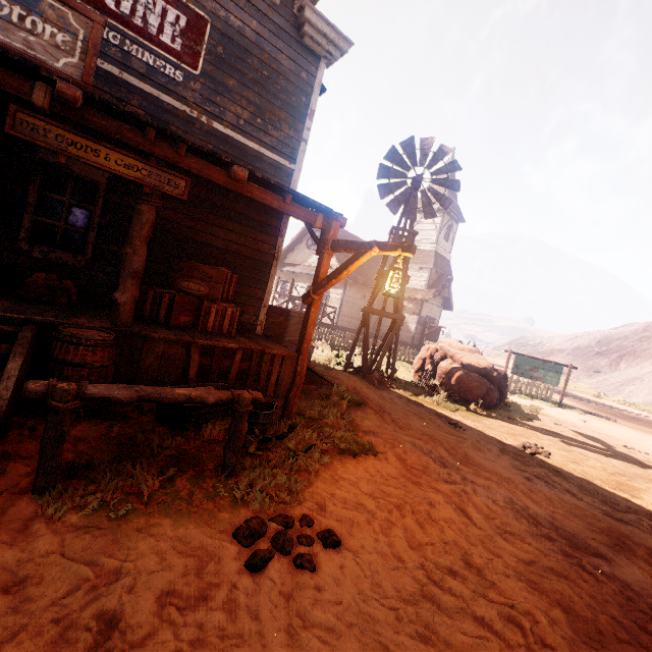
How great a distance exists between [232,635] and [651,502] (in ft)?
25.6

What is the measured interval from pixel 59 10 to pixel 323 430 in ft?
20.5

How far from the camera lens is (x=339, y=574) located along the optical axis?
2.54 m

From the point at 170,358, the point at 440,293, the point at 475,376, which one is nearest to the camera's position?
the point at 170,358

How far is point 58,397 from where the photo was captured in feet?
8.25

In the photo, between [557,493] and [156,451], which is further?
[557,493]

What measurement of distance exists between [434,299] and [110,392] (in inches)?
1189

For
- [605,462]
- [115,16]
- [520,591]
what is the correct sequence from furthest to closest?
1. [605,462]
2. [115,16]
3. [520,591]

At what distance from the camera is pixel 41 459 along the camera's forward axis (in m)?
2.56

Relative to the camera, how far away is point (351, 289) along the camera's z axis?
28.0 m

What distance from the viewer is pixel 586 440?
402 inches

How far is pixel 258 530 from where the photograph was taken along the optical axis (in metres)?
2.72

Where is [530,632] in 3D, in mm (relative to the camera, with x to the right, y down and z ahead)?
(1535, 2300, 2449)

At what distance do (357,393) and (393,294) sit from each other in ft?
13.8

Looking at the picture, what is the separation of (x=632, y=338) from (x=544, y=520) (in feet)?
212

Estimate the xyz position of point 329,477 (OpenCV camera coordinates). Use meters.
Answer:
(0.04, 1.87, 4.02)

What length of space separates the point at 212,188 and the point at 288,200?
229 cm

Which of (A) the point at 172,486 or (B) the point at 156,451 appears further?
(B) the point at 156,451

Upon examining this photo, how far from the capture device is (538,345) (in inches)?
2527

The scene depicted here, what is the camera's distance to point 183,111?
623 centimetres

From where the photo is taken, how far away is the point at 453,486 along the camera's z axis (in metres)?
4.63

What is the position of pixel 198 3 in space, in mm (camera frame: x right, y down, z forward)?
(-2378, -5996, 6062)

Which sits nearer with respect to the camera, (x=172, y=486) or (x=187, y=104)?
(x=172, y=486)
